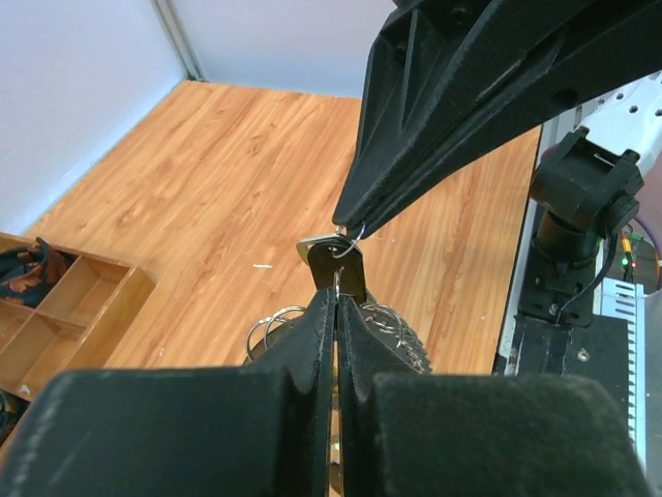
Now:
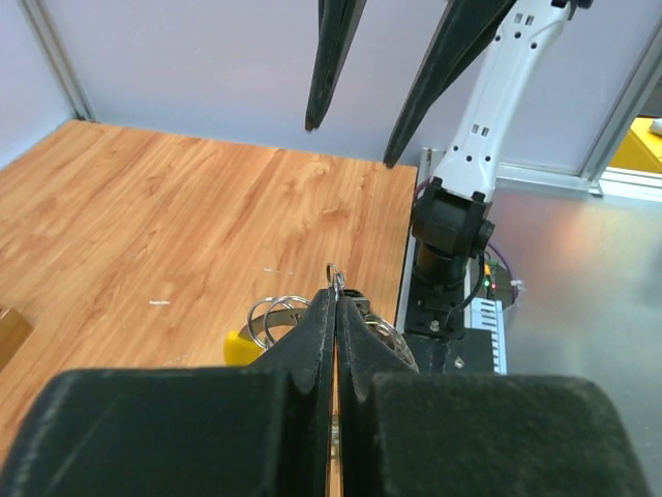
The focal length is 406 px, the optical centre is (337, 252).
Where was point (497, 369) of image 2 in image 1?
[632, 366]
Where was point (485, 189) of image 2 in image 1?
[643, 149]
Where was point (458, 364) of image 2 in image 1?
[582, 357]
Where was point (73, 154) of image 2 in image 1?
[186, 115]
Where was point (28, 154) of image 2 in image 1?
[148, 117]
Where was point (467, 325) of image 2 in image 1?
[595, 311]
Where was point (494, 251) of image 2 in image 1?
[640, 223]
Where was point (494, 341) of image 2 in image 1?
[631, 333]
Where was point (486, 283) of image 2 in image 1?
[624, 261]
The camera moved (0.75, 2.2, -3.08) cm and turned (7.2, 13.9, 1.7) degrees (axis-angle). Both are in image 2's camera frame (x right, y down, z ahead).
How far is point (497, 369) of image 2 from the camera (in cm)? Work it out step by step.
Same point in image 1: (632, 366)
Lens distortion: small
Corrected for the turn = (632, 366) rotated by (-7.2, -13.9, -1.7) degrees = (513, 398)
Disparity in y = 398 - 369 = 29 px
Pixels from centre = 398 - 252 = 146 px
Depth = (focal length * move down - pixels from centre * move ahead) / disparity = (406 * 2.2 - 146 * (-3.08)) / 29 = (893.2 - (-449.68)) / 29 = 1342.88 / 29 = 46.3 cm
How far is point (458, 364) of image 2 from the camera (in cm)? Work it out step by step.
Same point in image 1: (582, 357)
Lens distortion: small
Corrected for the turn = (582, 357) rotated by (-7.2, -13.9, -1.7) degrees = (472, 394)
Disparity in y = 394 - 364 = 30 px
Pixels from centre = 394 - 252 = 142 px
Depth = (focal length * move down - pixels from centre * move ahead) / disparity = (406 * 2.2 - 142 * (-3.08)) / 30 = (893.2 - (-437.36)) / 30 = 1330.56 / 30 = 44.4 cm
